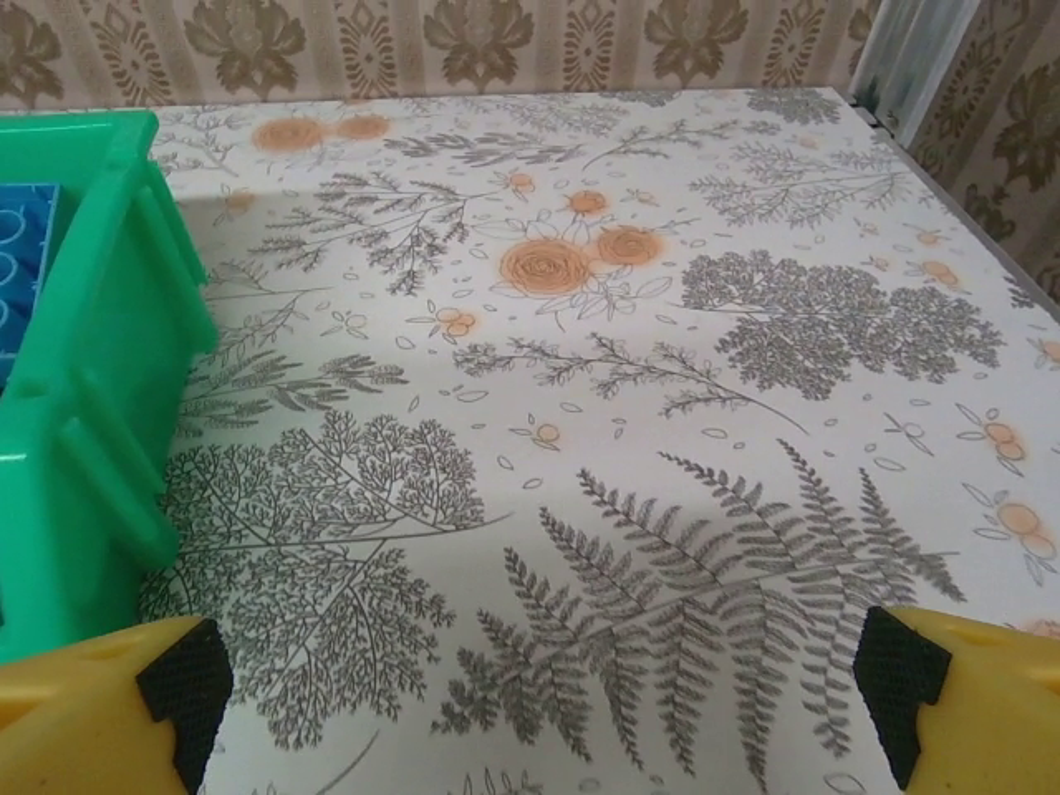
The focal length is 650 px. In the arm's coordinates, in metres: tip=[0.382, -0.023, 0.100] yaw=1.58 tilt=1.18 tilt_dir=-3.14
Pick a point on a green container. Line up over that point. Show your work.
Green container: at (120, 323)
Going straight down, the gripper lands at: (534, 782)
Offset right in the picture ~ -0.117 m
Offset up in the picture ~ 0.102 m
Picture right, in the arm's axes = (cos(yaw), sin(yaw)) = (cos(1.58), sin(1.58)) = (-0.009, 1.000)
Picture up, in the arm's axes = (-sin(yaw), cos(yaw)) = (-1.000, -0.009)
Move = offset right * picture right + offset up * picture up = -0.117 * (-0.009, 1.000) + 0.102 * (-1.000, -0.009) = (-0.101, -0.118) m
Goal = tip + move = (0.382, -0.023) + (-0.101, -0.118) = (0.281, -0.141) m
Length of the move = sqrt((-0.101)**2 + (-0.118)**2) = 0.155 m
Lined up already (within 0.02 m)? 0.155 >= 0.02, so no
